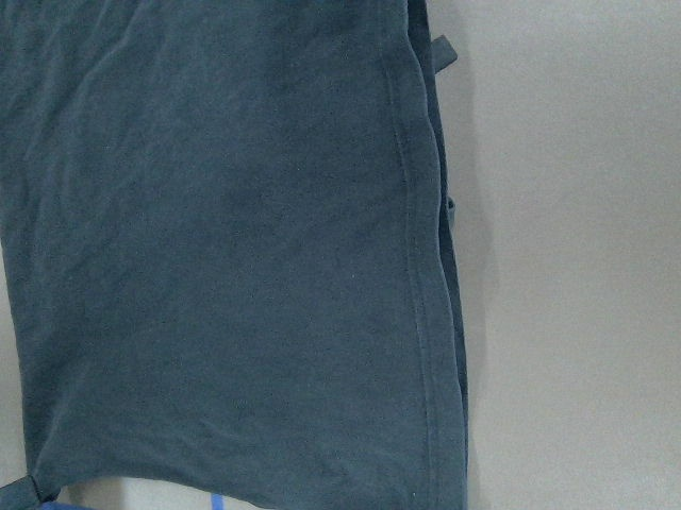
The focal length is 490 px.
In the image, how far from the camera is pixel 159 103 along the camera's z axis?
34.3 centimetres

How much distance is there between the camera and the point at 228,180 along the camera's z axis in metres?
0.328

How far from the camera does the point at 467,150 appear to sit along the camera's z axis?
282 mm

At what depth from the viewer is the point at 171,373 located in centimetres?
35.0

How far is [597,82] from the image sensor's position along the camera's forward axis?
10.06 inches

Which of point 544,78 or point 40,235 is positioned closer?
point 544,78

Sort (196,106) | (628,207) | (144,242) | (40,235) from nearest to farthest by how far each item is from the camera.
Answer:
(628,207) < (196,106) < (144,242) < (40,235)

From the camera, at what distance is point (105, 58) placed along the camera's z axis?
355 millimetres

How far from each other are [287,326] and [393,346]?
0.231 feet

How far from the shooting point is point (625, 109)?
252mm

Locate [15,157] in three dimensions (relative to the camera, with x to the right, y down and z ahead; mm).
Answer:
(-259, -76, 389)

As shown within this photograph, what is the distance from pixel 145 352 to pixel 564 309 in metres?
0.282

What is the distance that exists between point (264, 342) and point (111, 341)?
0.129 metres

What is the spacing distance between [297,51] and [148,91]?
0.116 metres

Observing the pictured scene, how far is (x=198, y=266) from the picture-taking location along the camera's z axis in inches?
13.40

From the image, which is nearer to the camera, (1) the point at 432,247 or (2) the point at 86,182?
(1) the point at 432,247

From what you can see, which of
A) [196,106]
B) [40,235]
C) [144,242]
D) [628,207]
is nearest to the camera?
[628,207]

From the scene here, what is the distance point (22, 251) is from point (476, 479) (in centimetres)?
37.8

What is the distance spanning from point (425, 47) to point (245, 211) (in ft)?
0.493

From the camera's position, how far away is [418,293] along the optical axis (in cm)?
28.8

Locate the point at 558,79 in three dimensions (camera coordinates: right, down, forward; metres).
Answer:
(0.115, -0.093, 0.262)

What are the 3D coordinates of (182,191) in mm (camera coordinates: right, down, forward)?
(-110, -43, 341)

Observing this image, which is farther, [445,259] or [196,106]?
[196,106]
